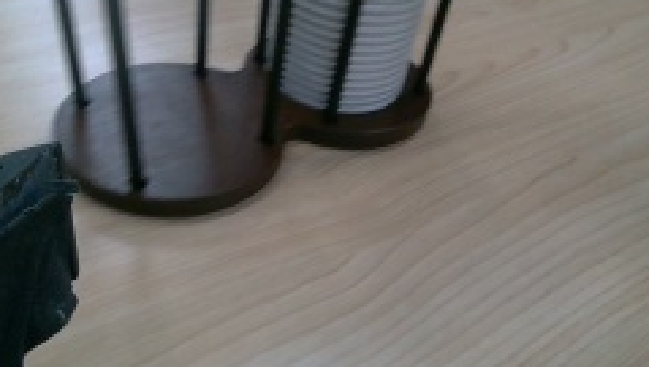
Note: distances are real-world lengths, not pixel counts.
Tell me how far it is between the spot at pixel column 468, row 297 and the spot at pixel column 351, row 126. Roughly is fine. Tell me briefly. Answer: 0.10 m
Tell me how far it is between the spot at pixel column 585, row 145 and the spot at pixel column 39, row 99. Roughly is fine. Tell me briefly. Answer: 0.30 m
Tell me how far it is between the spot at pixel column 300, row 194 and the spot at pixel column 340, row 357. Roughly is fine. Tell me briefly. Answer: 0.08 m
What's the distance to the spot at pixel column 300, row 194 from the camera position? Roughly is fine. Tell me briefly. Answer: Looks like 0.27 m.
